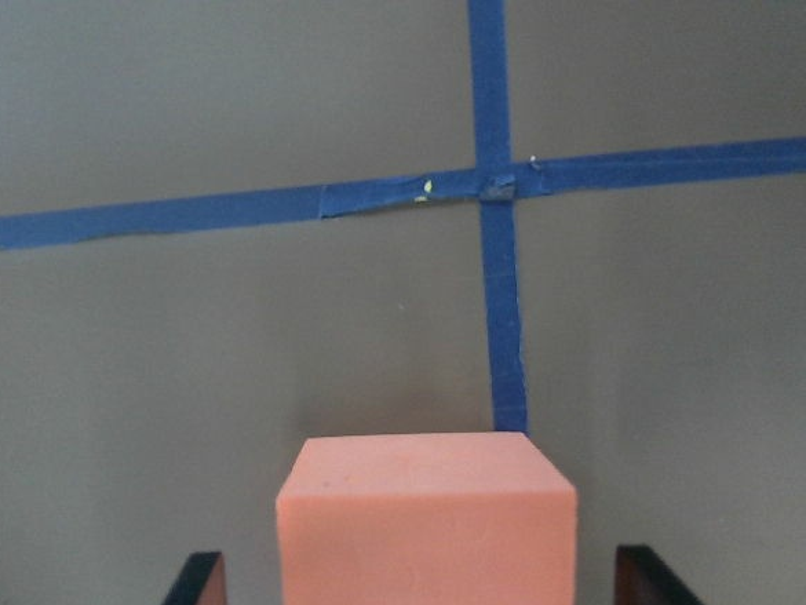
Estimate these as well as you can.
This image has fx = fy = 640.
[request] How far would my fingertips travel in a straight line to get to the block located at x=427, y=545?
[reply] Approximately 37 mm
